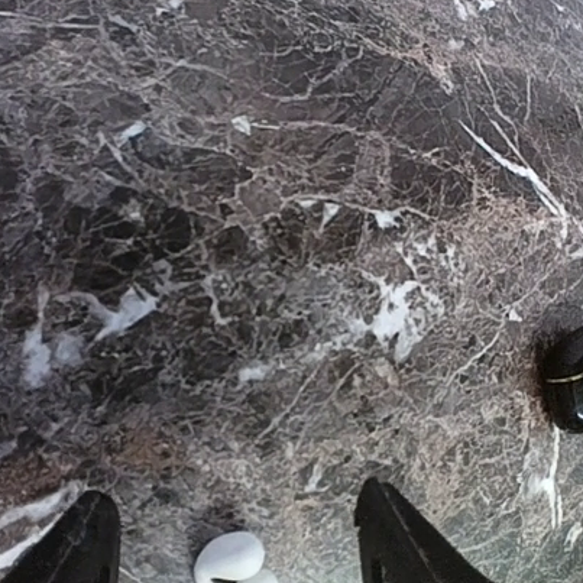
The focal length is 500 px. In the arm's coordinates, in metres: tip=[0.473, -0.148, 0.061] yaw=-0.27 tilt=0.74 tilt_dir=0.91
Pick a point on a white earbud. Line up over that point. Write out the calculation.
White earbud: at (232, 557)
Going straight down, the gripper lands at: (189, 474)
Offset right in the picture ≈ 0.010 m
Offset up in the picture ≈ -0.024 m
Picture right, in the arm's axes = (cos(yaw), sin(yaw)) = (cos(-0.27), sin(-0.27)) = (0.964, -0.267)
Picture up, in the arm's axes = (-sin(yaw), cos(yaw)) = (0.267, 0.964)
Move = offset right × picture right + offset up × picture up = 0.010 × (0.964, -0.267) + (-0.024) × (0.267, 0.964) = (0.003, -0.026) m
Goal = tip + move = (0.473, -0.148) + (0.003, -0.026) = (0.476, -0.174) m
Distance to move = √(0.003² + (-0.026)²) = 0.026 m
Lined up before moving (within 0.02 m)? 0.026 ≥ 0.02, so no
